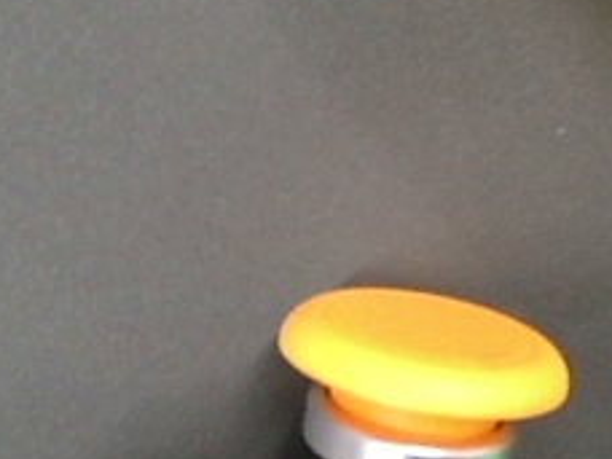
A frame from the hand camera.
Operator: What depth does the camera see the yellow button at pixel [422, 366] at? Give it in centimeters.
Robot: The depth is 12.3 cm.
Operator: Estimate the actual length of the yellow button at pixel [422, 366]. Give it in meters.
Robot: Around 0.037 m, longest side.
